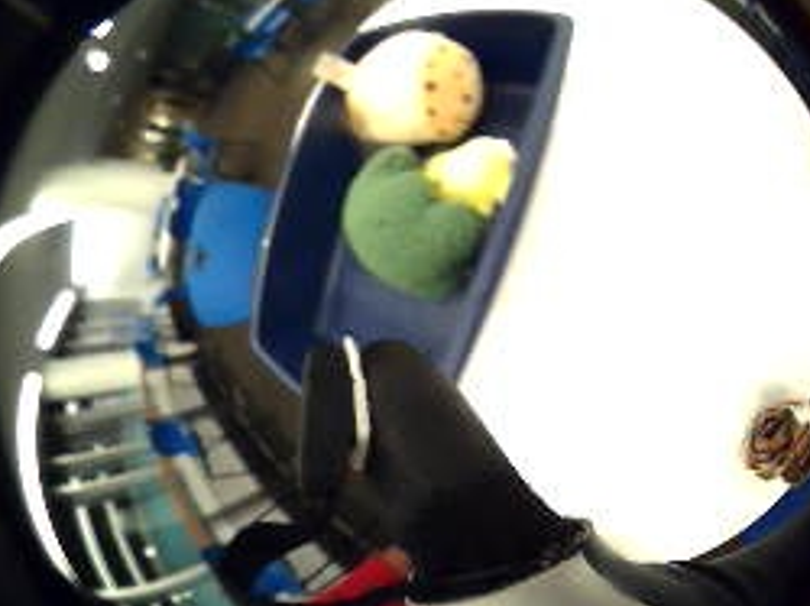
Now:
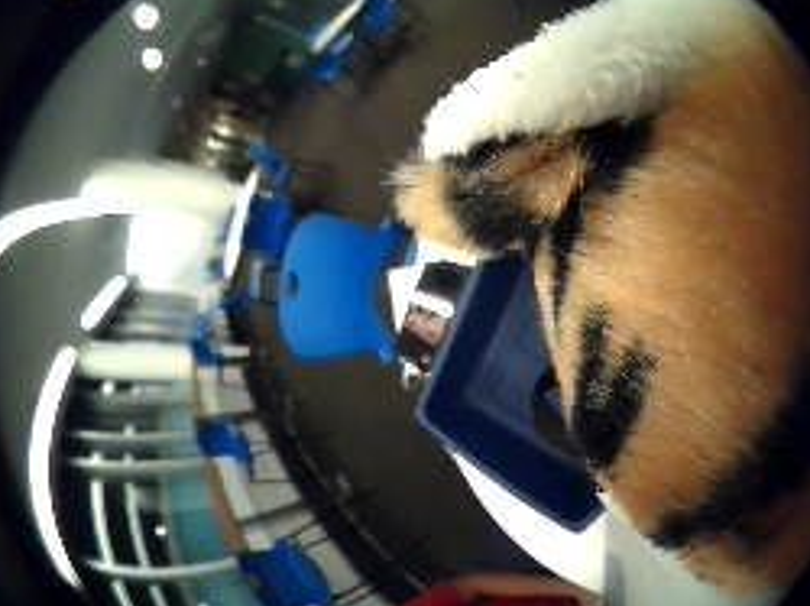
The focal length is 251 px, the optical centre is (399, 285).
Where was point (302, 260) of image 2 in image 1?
[210, 232]
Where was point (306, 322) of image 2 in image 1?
[216, 294]
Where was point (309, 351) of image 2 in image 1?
[215, 320]
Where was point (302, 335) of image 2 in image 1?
[211, 306]
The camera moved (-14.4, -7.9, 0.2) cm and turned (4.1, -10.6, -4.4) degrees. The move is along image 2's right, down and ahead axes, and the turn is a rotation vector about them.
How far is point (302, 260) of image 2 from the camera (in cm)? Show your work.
In image 1: (210, 232)
Lens distortion: too large to triangulate
Depth ≈ 77.8 cm
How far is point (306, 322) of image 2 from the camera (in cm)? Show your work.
In image 1: (216, 294)
Lens distortion: too large to triangulate
Depth ≈ 73.0 cm
